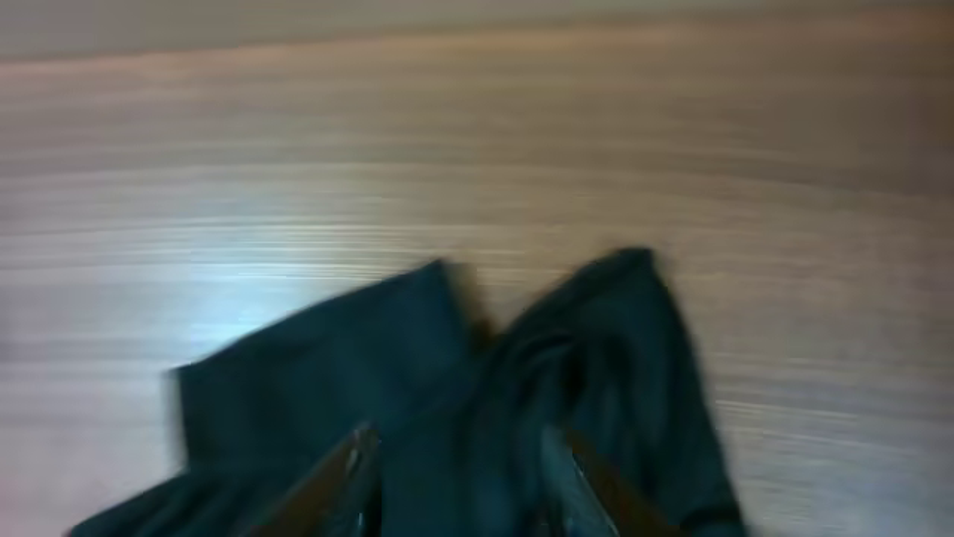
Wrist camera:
If you want to line up with the black fabric at <368, 358>, is it a left or a right move? Tell me briefly.
Answer:
Left, as far as I can tell.
How far ahead of your fingertips is the black fabric at <368, 358>, counting only the way the gripper faces in m? Tell me briefly.
Answer:
0.169 m ahead.
